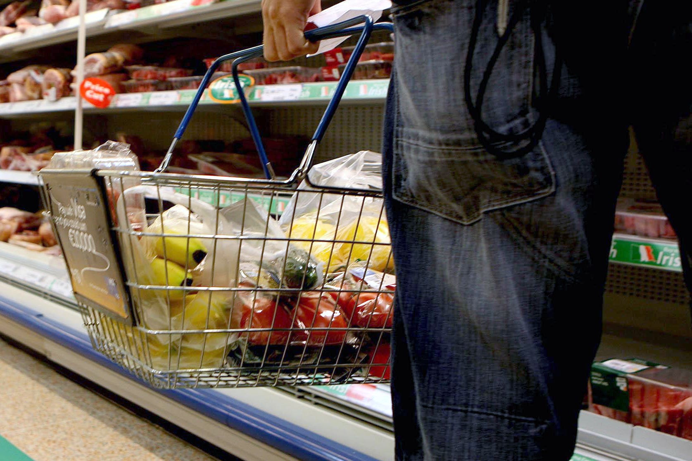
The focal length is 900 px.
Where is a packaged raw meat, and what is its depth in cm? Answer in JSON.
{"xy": [617, 386], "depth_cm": 142.8}
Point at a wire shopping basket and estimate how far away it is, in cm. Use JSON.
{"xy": [231, 265], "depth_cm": 105.2}
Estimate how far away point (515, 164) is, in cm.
79.2
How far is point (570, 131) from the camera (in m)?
0.797
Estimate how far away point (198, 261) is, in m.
1.055
